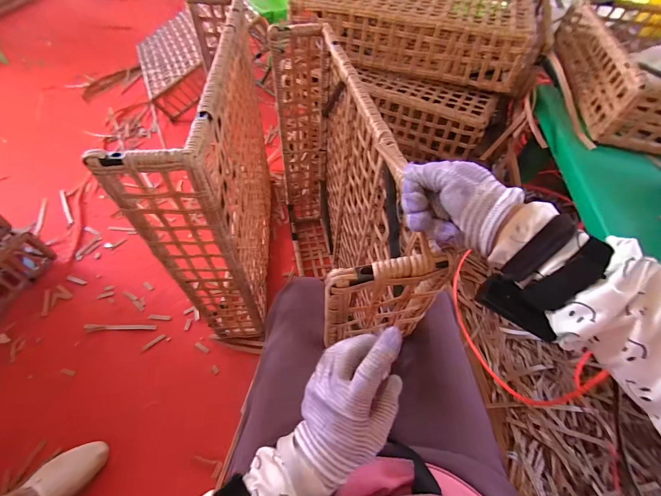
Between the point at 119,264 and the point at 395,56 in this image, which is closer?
the point at 395,56

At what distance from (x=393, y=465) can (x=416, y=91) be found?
2.850 feet

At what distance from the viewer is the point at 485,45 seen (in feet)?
2.384

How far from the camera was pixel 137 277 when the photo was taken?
935mm

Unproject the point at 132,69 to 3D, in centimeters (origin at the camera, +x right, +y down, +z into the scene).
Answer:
(-112.5, -101.1, 167.5)

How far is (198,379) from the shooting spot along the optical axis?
812 mm

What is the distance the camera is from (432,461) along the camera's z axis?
356 mm

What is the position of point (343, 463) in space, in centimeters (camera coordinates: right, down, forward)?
(1.1, 18.0, 24.6)

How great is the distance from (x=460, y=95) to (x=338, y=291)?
802 millimetres

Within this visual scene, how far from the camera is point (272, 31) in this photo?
618 mm

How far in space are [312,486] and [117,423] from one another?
73.8 cm

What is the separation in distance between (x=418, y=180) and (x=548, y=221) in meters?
0.110

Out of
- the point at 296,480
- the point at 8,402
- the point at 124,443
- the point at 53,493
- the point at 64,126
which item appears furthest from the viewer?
the point at 64,126

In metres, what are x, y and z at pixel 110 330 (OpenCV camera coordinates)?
(-0.627, 0.235, 0.841)

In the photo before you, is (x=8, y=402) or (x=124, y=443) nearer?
(x=124, y=443)

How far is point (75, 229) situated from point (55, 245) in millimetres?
83

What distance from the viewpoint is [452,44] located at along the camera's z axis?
0.749m

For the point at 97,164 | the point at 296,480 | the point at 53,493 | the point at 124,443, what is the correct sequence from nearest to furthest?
the point at 296,480, the point at 97,164, the point at 53,493, the point at 124,443

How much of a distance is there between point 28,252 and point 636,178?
1.606 m

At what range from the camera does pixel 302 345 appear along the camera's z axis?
43.2 cm

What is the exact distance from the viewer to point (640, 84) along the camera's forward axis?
0.599 m

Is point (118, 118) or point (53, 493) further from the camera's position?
point (118, 118)

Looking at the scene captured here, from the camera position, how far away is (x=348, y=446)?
24.2 centimetres
